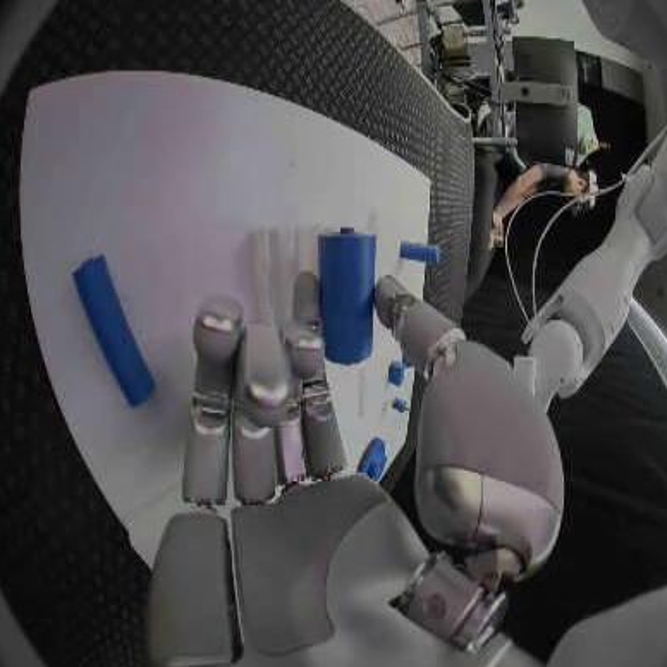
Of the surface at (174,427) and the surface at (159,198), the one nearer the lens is the surface at (159,198).
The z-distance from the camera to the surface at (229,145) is 3.7 inches.
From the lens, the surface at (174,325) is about 3.7 inches away.
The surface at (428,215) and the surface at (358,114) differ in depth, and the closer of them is the surface at (358,114).
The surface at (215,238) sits 4.0 inches from the camera.
